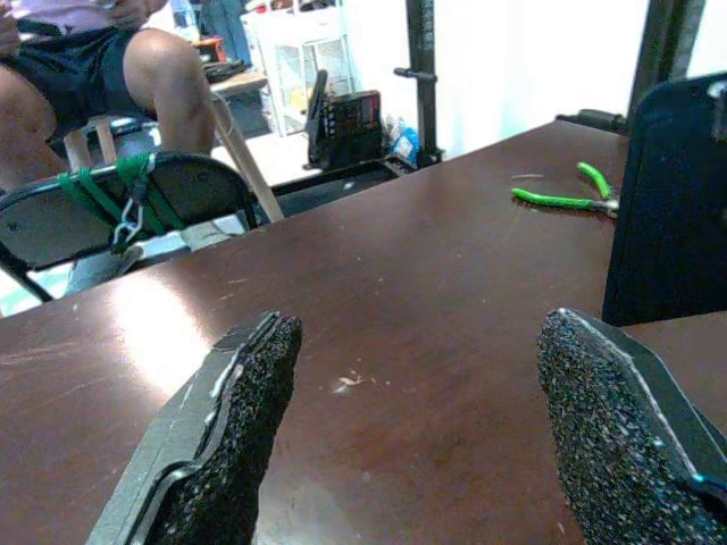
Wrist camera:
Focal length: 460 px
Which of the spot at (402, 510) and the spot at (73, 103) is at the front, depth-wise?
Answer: the spot at (402, 510)
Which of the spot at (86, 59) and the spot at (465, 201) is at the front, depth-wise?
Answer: the spot at (465, 201)
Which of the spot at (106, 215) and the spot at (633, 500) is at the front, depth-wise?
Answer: the spot at (633, 500)
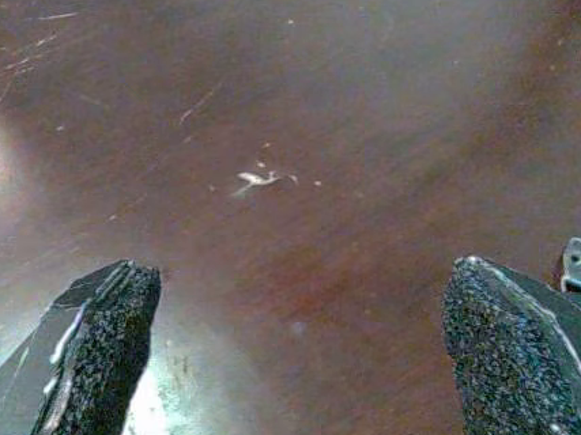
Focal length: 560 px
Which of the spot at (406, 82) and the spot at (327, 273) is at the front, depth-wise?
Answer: the spot at (327, 273)
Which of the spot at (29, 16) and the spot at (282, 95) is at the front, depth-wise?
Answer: the spot at (282, 95)
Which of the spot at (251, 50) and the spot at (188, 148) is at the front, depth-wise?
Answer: the spot at (188, 148)
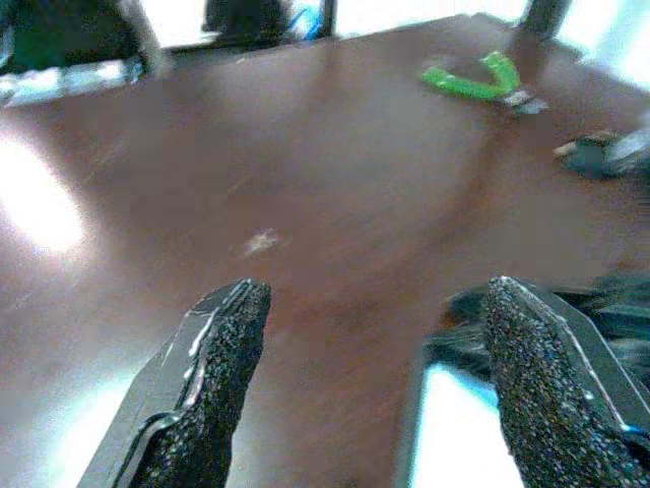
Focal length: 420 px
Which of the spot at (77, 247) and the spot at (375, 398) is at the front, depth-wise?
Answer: the spot at (375, 398)
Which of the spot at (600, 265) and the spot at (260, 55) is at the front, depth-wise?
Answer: the spot at (600, 265)
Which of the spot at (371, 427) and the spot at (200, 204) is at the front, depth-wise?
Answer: the spot at (371, 427)
